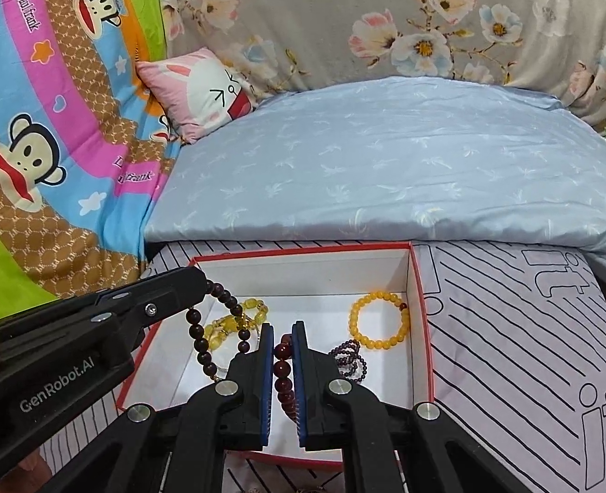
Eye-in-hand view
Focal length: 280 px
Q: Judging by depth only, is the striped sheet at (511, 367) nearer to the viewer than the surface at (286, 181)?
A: Yes.
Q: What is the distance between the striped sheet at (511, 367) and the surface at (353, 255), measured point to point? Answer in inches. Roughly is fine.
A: About 7 inches.
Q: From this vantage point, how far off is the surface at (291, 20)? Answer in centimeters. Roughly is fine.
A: About 76 centimeters.
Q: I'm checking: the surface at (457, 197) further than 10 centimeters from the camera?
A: Yes.
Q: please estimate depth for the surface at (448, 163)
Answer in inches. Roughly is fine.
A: About 16 inches.
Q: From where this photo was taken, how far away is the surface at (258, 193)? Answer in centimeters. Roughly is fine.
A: About 44 centimeters.
